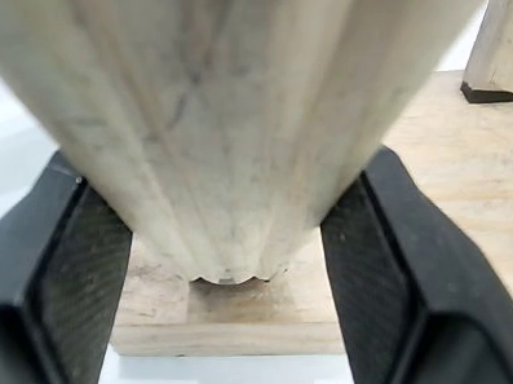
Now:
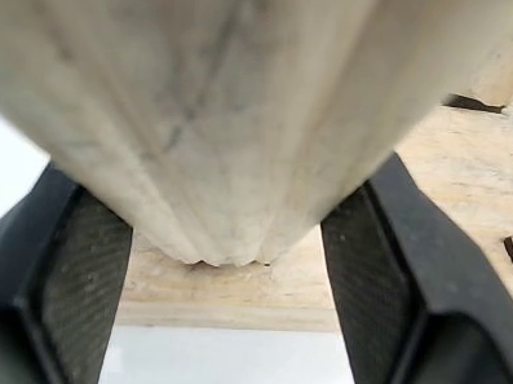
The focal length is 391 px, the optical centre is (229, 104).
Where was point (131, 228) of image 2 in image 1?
on the gripper
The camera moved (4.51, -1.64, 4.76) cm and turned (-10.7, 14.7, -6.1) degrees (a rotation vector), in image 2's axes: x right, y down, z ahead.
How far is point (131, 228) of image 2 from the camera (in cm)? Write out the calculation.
Same point in image 1: it moves with the camera, so can't triangulate
Depth ≈ 8.3 cm
